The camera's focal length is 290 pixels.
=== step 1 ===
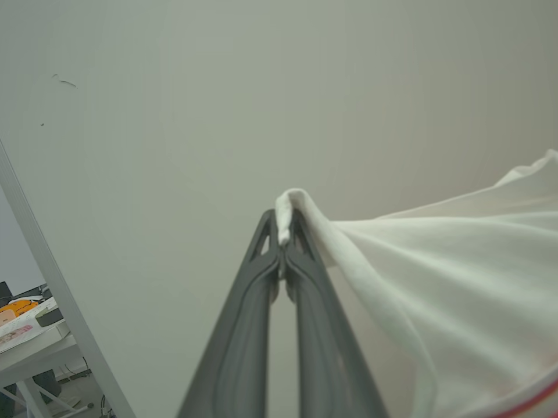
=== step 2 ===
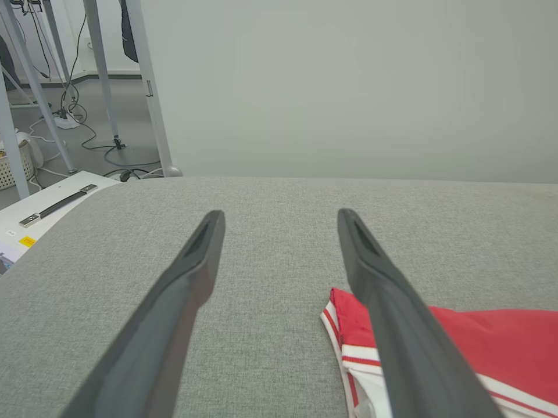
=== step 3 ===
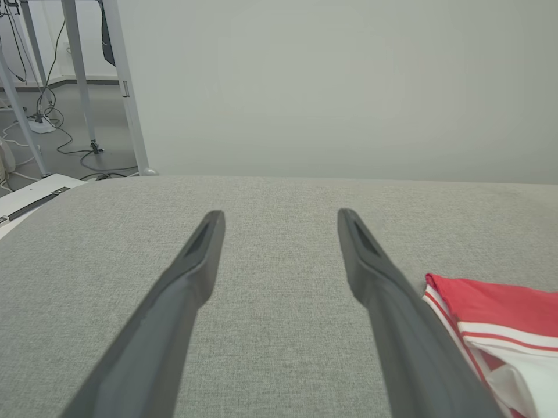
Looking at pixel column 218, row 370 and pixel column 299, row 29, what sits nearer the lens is pixel column 218, row 370.
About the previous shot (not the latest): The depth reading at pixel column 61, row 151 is 111.8 cm.
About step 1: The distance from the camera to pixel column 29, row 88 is 32.7 cm.
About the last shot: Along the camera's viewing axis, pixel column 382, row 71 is 51.7 cm out.
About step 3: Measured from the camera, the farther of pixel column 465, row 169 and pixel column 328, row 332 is pixel column 465, row 169.
